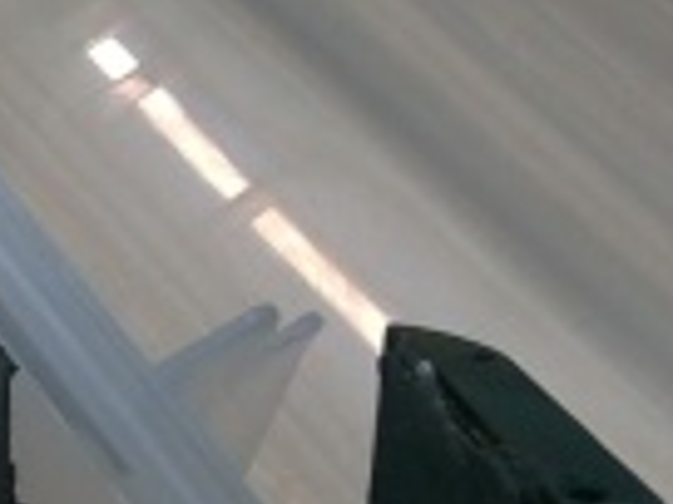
Would you say point [630, 412] sits under 10 cm away from the camera?
no
What is the distance between the camera and point [254, 313]? Report lengths in cm. Just the number.
19.1
between point [230, 279] and point [482, 32] which is further from camera
point [482, 32]
Depth reading at point [215, 397]? Report lengths in cm. Just the number.
18.4
Depth reading at point [71, 96]? Report lengths in cm. Just the number.
20.9
Please report the distance between the lens and point [561, 486]. Report lengths in cm. Just the number.
7.6
